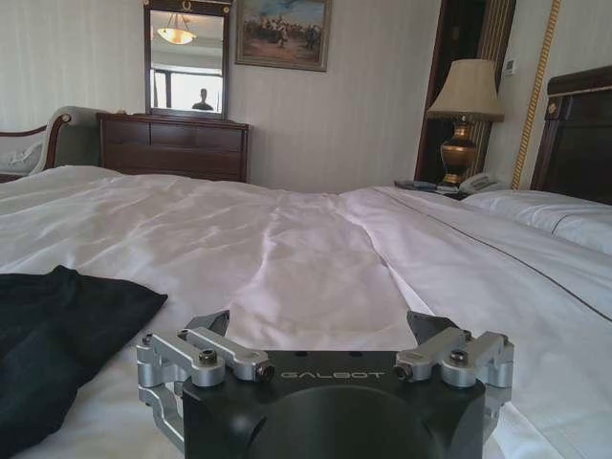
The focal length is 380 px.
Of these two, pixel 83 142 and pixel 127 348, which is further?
pixel 83 142

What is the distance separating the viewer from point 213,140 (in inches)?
115.08

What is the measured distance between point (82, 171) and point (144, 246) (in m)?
0.958

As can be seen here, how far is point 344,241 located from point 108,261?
0.451 meters

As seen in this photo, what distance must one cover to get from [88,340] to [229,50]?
3.244 m

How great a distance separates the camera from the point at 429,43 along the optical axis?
325.6cm

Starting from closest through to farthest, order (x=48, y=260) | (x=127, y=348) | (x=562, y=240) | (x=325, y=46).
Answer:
(x=127, y=348) → (x=48, y=260) → (x=562, y=240) → (x=325, y=46)

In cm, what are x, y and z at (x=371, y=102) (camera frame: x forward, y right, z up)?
(336.6, 62.9, 117.3)

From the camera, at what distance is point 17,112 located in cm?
320.6

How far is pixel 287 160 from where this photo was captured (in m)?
3.459

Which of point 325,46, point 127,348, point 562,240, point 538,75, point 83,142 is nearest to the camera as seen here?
point 127,348

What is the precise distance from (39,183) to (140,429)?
3.738 ft

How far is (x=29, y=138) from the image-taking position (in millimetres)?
3146

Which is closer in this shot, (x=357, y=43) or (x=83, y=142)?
(x=83, y=142)

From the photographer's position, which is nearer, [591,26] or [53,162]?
[591,26]

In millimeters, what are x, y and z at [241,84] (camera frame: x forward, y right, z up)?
(3271, -526, 1300)

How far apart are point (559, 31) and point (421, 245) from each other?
1781 millimetres

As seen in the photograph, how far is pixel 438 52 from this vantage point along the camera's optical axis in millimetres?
3165

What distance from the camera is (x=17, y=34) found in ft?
10.039

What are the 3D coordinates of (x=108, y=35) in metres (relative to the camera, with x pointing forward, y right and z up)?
(3.102, -1.612, 1.650)

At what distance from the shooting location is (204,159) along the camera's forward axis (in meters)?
2.955

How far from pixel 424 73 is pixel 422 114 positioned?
352 millimetres

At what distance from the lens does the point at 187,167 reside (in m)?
2.961
